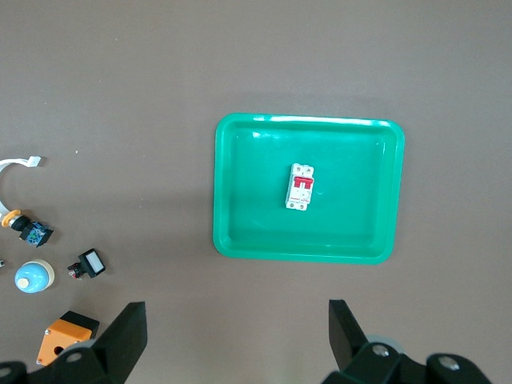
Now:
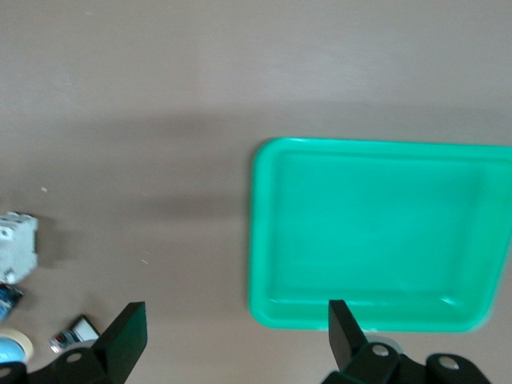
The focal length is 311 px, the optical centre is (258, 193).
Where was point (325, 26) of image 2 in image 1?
[261, 45]
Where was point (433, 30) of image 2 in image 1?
[331, 46]
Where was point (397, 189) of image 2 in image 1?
[318, 152]
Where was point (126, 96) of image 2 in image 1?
[135, 89]
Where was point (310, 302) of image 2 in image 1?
[260, 241]
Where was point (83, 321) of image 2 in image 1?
[93, 253]
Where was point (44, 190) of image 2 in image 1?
[76, 152]
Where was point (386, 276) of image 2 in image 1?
[317, 221]
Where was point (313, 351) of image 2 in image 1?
[265, 285]
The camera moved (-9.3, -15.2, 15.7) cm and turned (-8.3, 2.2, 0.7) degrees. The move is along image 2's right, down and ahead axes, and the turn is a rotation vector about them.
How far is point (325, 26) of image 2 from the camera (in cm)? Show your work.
Match in image 1: (261, 45)
Lens distortion: small
Without the rotation = (261, 45) rotated by (8.3, -2.2, -0.7) degrees = (247, -15)
Disparity in x = 247 - 325 = -78 px
Pixels from centre = 247 - 258 = -11 px
Depth = (focal length * move right - pixels from centre * move ahead) / disparity = (311 * (-9.3) - (-11) * 15.7) / (-78) = (-2892.3 - (-172.7)) / (-78) = -2719.6 / (-78) = 34.9 cm
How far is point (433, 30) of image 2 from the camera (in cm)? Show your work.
Match in image 1: (331, 46)
Lens distortion: small
Without the rotation = (331, 46) rotated by (8.3, -2.2, -0.7) degrees = (322, -13)
Disparity in x = 322 - 433 = -111 px
Pixels from centre = 322 - 258 = 64 px
Depth = (focal length * move right - pixels from centre * move ahead) / disparity = (311 * (-9.3) - 64 * 15.7) / (-111) = (-2892.3 - 1004.8) / (-111) = -3897.1 / (-111) = 35.1 cm
